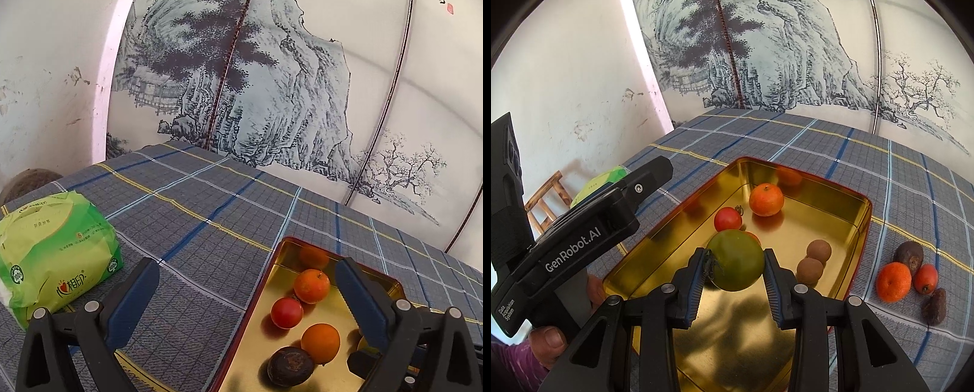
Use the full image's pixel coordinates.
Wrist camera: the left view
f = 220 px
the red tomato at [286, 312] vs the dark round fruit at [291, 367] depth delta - 1.8 inches
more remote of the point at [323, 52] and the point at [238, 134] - The point at [238, 134]
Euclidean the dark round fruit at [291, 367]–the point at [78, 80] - 40.1 inches
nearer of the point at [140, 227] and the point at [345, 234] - The point at [140, 227]
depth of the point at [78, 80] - 23.2 inches
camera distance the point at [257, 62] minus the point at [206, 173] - 3.4 inches
